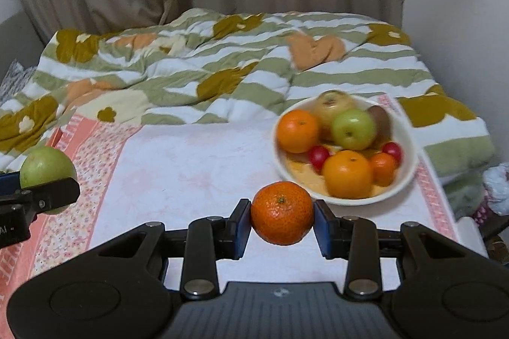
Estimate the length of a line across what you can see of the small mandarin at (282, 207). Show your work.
Physical span ≈ 3.2 cm
Endpoints: (282, 181), (282, 245)
Span in the image = 245 − 181 = 64 px
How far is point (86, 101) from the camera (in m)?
0.790
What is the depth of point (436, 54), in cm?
101.7
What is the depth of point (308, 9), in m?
1.390
